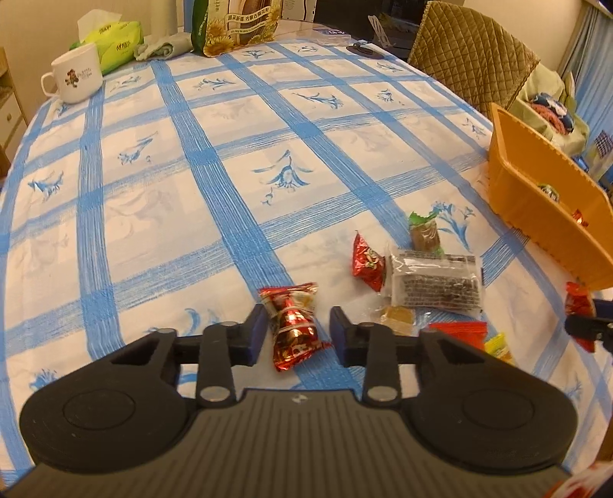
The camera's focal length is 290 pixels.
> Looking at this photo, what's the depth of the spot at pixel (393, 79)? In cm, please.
It's about 43.6 centimeters away.
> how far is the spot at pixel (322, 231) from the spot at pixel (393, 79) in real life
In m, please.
Straight line: 0.392 meters.
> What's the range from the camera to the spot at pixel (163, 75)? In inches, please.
It's roughly 14.2 inches from the lens.
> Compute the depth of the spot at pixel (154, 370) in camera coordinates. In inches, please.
It's roughly 2.6 inches from the lens.
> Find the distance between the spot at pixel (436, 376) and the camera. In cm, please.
Roughly 6.3 centimeters.
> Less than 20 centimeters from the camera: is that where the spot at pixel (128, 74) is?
no
